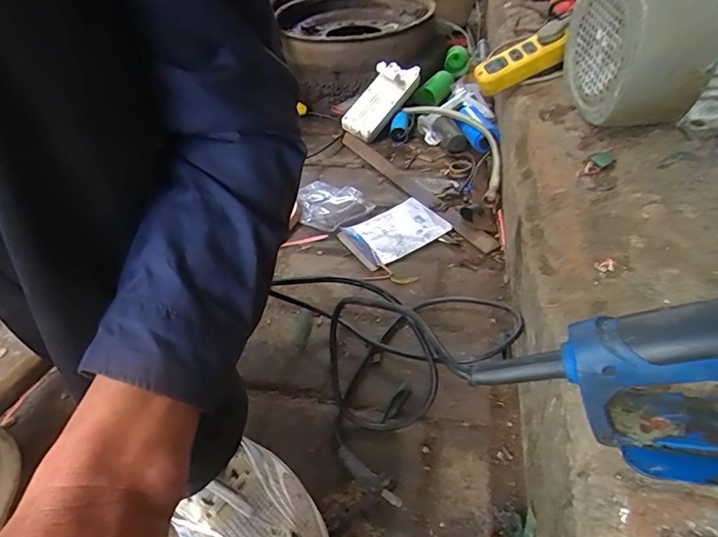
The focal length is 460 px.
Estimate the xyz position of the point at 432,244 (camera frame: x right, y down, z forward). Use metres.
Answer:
(0.114, -0.038, 0.710)

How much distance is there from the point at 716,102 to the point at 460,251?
351mm

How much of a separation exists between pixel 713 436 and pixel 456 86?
95.2cm

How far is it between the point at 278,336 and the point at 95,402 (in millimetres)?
386

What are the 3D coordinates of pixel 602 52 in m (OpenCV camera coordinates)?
(0.292, -0.259, 0.551)

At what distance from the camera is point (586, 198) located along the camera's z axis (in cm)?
52.1

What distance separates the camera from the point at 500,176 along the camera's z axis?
0.770 meters

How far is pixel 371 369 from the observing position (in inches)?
21.50

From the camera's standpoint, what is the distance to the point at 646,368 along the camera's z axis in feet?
0.796

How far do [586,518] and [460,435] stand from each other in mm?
195

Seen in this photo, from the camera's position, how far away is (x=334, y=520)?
427mm

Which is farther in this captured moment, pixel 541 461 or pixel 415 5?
pixel 415 5

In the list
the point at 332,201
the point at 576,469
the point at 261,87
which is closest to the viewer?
the point at 261,87

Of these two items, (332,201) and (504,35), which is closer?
(332,201)

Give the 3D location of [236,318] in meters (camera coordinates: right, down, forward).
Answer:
(-0.067, 0.028, 0.253)

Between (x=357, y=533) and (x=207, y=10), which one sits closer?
(x=207, y=10)

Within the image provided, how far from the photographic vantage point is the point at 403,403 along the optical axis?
504 mm

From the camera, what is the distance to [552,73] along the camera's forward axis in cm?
71.4

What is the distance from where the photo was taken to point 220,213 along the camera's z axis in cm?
25.1

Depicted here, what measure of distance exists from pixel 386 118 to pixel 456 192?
341 millimetres

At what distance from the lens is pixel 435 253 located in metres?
0.694

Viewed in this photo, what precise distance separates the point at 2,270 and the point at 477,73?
2.555 feet

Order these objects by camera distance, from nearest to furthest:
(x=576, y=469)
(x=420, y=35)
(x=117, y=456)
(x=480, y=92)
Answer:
1. (x=117, y=456)
2. (x=576, y=469)
3. (x=480, y=92)
4. (x=420, y=35)
